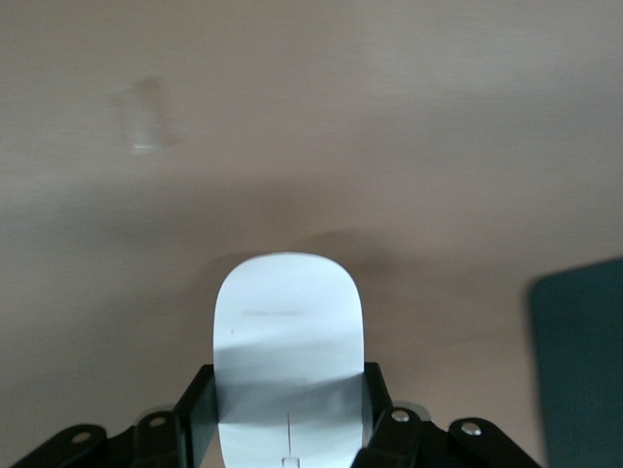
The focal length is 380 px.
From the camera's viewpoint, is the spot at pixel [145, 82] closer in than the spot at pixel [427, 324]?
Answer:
yes
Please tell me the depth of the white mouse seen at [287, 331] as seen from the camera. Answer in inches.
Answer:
5.7 in
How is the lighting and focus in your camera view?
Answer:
The view is dim and rather blurry, with soft shadows across the surface.
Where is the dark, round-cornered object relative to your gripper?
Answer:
To its right
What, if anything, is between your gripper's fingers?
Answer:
A white computer mouse is between my black gripper fingers.
